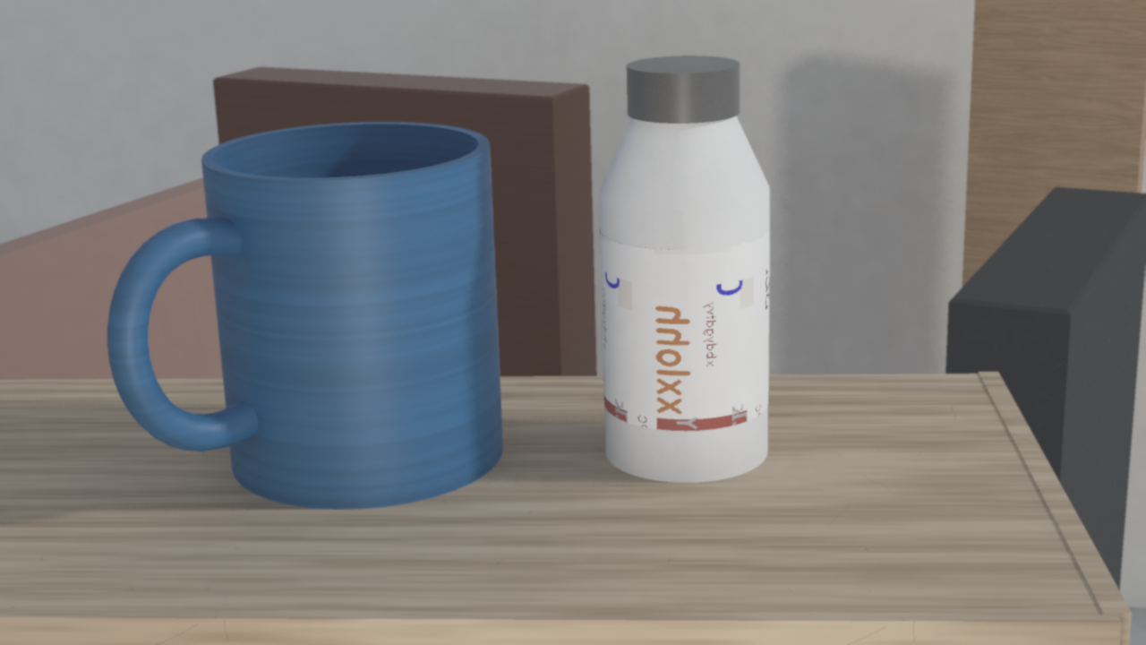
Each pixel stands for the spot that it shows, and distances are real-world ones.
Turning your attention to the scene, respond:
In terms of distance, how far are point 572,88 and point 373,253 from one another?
6.667ft

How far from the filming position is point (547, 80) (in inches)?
126.16

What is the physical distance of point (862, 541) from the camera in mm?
407

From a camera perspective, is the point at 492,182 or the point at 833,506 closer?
the point at 833,506

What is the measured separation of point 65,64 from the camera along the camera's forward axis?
3.441 metres

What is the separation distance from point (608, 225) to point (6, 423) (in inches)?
8.00

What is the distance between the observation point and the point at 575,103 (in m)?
2.419

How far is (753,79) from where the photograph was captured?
310.9cm

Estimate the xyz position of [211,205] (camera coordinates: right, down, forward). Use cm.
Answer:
(-9.5, -3.1, 43.0)

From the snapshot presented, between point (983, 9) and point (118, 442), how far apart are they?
2.351m

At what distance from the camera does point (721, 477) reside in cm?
44.6

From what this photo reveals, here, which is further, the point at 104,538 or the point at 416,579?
the point at 104,538

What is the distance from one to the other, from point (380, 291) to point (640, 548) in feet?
0.303

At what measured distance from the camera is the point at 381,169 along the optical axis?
48.2cm

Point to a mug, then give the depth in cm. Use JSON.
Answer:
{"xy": [335, 314], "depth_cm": 41.8}

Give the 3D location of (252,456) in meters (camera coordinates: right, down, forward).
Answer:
(-0.087, 0.036, 0.442)

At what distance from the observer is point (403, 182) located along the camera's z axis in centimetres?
41.3

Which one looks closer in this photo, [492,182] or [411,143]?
[411,143]
